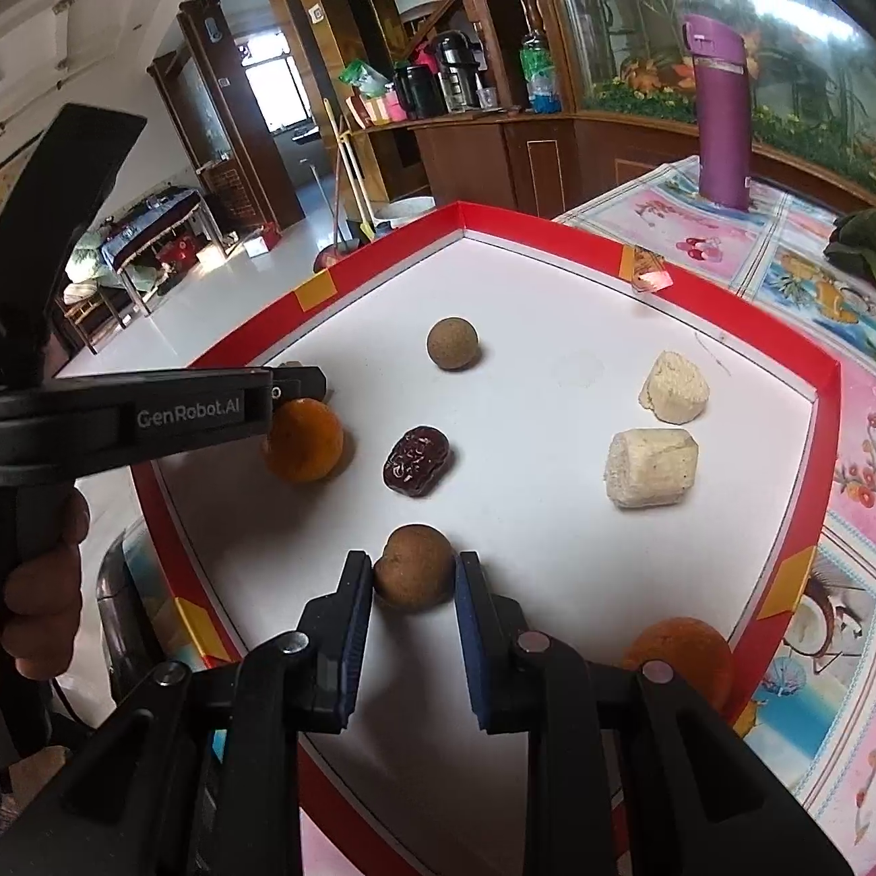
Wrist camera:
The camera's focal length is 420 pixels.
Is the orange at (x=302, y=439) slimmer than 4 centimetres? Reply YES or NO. YES
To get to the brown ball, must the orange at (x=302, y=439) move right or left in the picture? right
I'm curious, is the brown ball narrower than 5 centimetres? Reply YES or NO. YES
